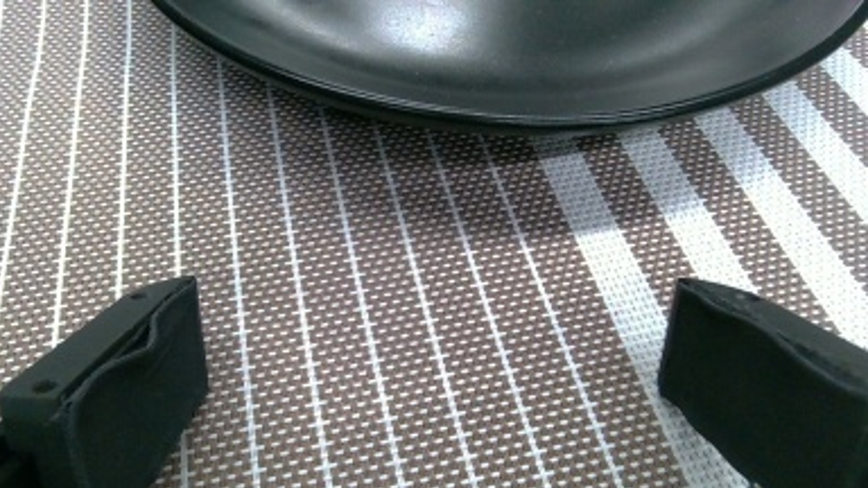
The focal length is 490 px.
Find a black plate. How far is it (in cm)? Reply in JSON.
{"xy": [521, 57], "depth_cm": 13.2}
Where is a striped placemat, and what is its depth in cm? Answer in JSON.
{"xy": [385, 281], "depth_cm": 10.7}
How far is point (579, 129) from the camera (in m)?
0.09
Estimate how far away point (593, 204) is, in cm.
11.6
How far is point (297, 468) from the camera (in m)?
0.09
